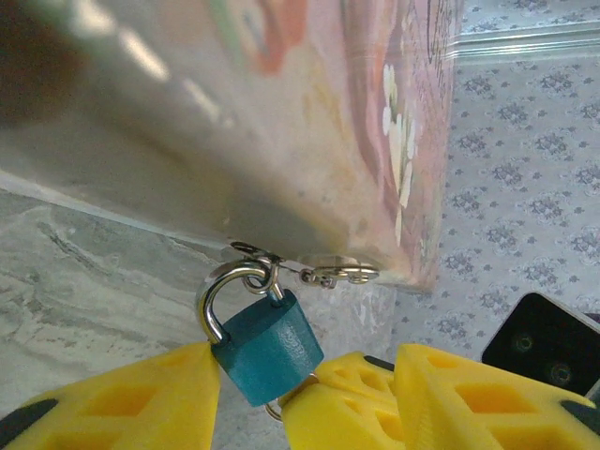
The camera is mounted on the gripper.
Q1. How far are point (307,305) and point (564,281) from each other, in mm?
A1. 548

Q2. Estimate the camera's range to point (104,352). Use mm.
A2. 114

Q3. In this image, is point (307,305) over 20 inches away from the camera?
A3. no

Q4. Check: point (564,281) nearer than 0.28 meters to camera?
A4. no

